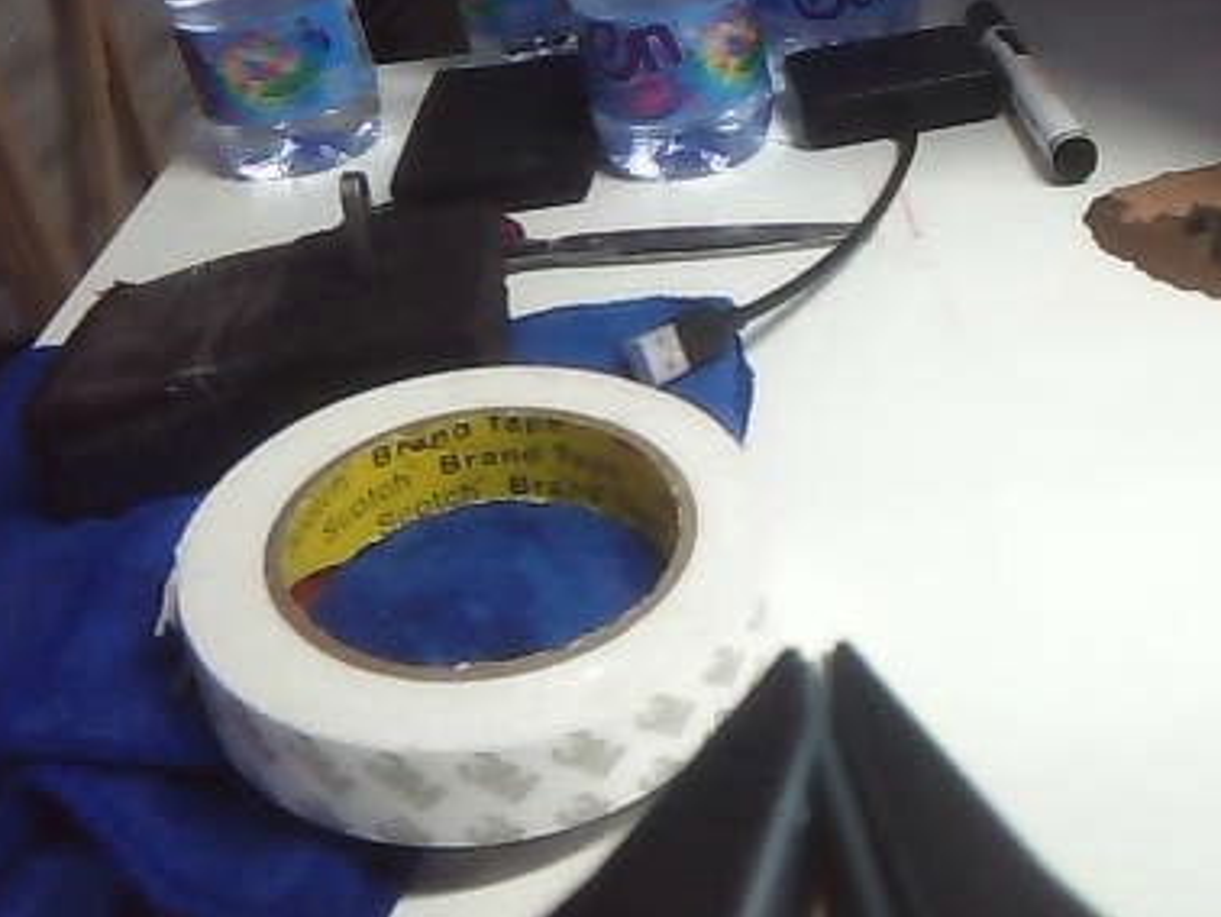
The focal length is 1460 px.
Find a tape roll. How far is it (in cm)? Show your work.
Pixel: (537, 744)
Endpoints: (194, 659), (756, 556)
Apparent span = √((756 − 194)² + (659 − 556)²) = 571 px
Real span ≈ 10.9 cm
Distance = focal length × real span / apparent span = 1460 × 10.9 / 571 = 27.9 cm
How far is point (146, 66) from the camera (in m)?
1.812
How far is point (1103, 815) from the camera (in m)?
0.282
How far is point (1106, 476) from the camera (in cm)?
36.0
